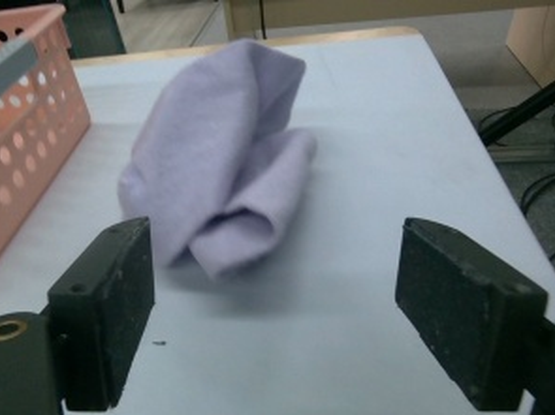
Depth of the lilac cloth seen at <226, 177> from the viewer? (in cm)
17.6 centimetres
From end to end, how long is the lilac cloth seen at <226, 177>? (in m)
0.128 metres
